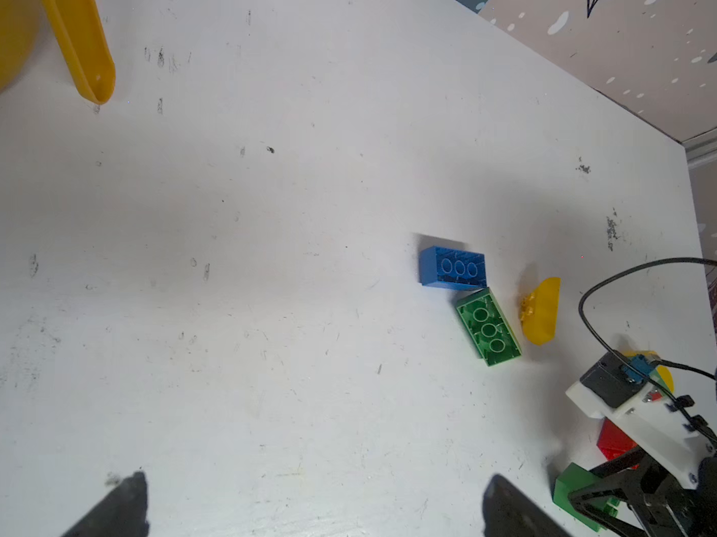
[INFO] length (the long green brick seen at (x=479, y=309)): 7 centimeters
[INFO] straight-line distance the long green brick seen at (x=479, y=309) to the blue brick seen at (x=452, y=269): 5 centimeters
[INFO] the blue brick seen at (x=452, y=269) range from camera: 31 centimeters
